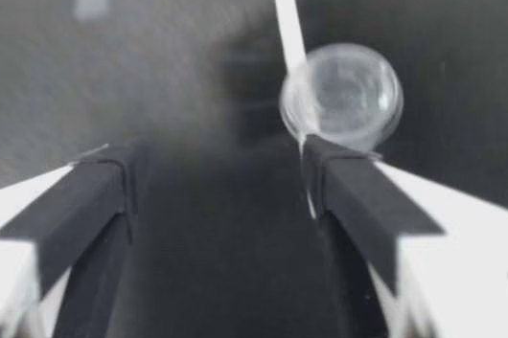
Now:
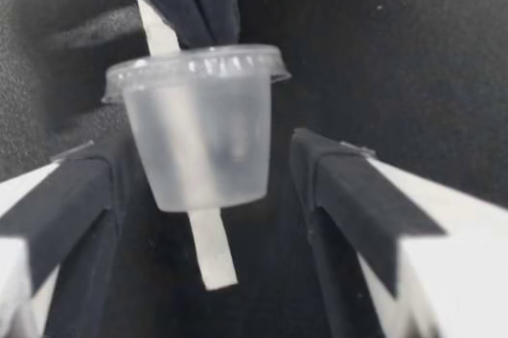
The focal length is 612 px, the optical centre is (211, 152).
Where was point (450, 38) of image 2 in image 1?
[484, 86]
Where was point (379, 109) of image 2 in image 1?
[434, 123]
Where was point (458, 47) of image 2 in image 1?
[488, 91]
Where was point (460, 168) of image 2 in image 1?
[484, 160]
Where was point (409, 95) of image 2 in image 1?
[455, 116]
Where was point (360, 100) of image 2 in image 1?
[423, 116]
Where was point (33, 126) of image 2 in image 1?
[208, 114]
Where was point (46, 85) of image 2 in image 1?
[219, 91]
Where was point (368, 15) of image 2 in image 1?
[432, 68]
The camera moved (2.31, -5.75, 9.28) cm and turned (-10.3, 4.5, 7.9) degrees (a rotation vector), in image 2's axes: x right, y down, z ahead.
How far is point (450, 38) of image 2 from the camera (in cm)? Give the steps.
Same point in image 1: (484, 86)
Lens distortion: small
With the camera's turn undone = (484, 86) rotated by (10.3, -4.5, -7.9) degrees = (419, -59)
Parallax in y = -59 - 38 = -97 px
Pixels from centre = -59 - 152 = -211 px
Depth = (focal length * move down - pixels from centre * move ahead) / parallax = (612 * (-5.75) - (-211) * 9.28) / (-97) = (-3519 - (-1958.08)) / (-97) = -1560.92 / (-97) = 16.1 cm
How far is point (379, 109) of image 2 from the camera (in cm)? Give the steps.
Same point in image 1: (434, 123)
Lens distortion: small
With the camera's turn undone = (434, 123) rotated by (10.3, -4.5, -7.9) degrees = (373, -15)
Parallax in y = -15 - 109 = -124 px
Pixels from centre = -15 - 152 = -167 px
Depth = (focal length * move down - pixels from centre * move ahead) / parallax = (612 * (-5.75) - (-167) * 9.28) / (-124) = (-3519 - (-1549.76)) / (-124) = -1969.24 / (-124) = 15.9 cm
